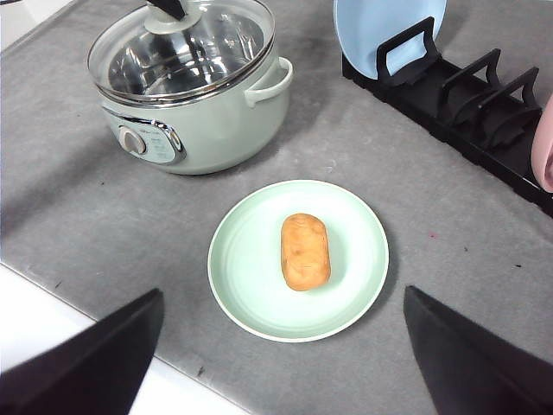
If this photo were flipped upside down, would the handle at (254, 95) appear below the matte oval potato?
yes
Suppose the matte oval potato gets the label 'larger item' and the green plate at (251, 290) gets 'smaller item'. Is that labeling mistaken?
yes
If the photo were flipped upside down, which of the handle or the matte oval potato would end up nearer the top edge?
the matte oval potato
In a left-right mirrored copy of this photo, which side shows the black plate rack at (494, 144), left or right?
left
